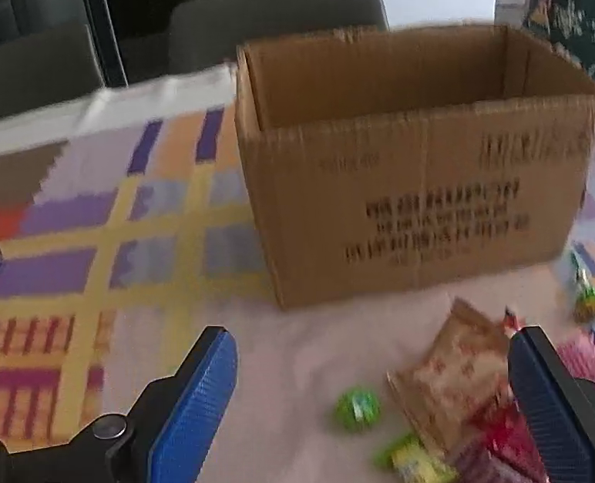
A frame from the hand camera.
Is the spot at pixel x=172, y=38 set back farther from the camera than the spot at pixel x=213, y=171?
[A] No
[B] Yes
B
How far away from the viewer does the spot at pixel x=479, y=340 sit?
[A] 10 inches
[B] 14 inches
A
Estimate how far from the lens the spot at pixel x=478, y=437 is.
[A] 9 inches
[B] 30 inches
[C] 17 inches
A
